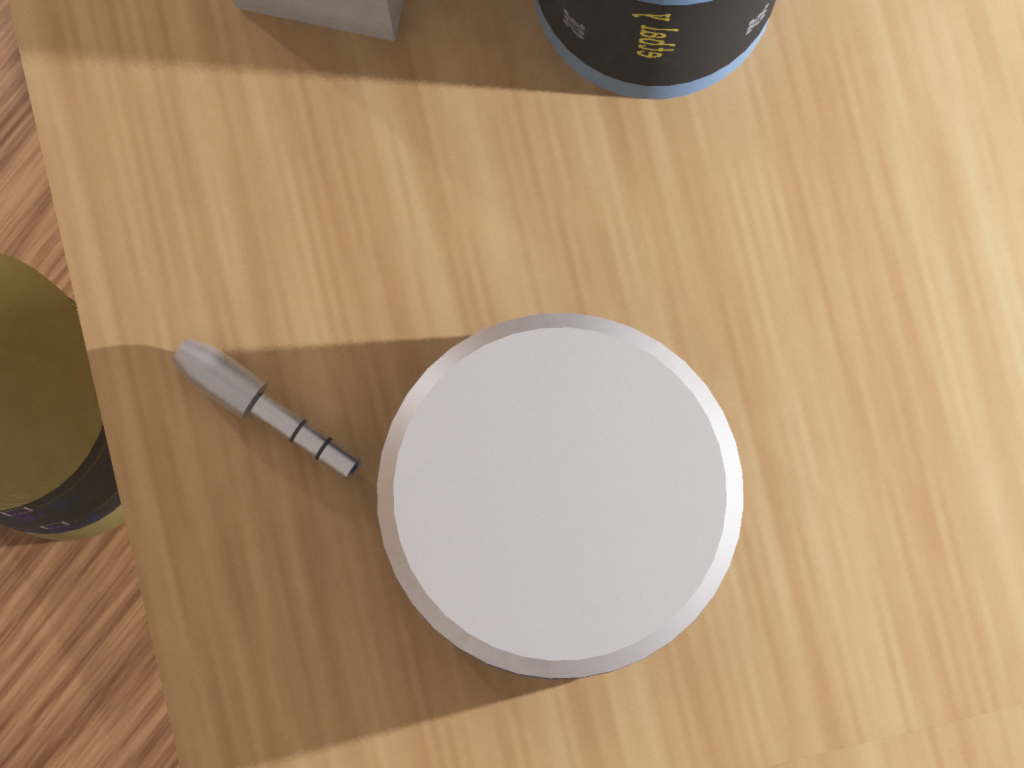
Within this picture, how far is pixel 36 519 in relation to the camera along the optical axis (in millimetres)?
877

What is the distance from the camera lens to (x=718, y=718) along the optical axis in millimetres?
654

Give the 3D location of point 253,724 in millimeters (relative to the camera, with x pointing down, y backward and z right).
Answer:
(82, -654, -62)

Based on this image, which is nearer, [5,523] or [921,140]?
[921,140]

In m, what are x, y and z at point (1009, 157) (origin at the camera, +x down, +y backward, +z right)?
(-0.056, -0.669, 0.123)

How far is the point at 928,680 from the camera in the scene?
2.147ft

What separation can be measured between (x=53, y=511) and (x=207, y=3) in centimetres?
24.9

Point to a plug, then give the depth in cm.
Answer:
[254,401], 65.5 cm

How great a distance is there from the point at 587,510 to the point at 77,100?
0.166 metres

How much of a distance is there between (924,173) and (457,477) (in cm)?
14.2

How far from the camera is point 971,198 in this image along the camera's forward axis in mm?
668

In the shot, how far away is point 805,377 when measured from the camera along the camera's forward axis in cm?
66.3

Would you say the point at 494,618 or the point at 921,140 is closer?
the point at 494,618

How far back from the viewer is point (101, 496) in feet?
2.950

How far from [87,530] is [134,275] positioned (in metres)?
0.303

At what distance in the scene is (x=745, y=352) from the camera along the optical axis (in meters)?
0.664

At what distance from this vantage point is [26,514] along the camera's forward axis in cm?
85.6
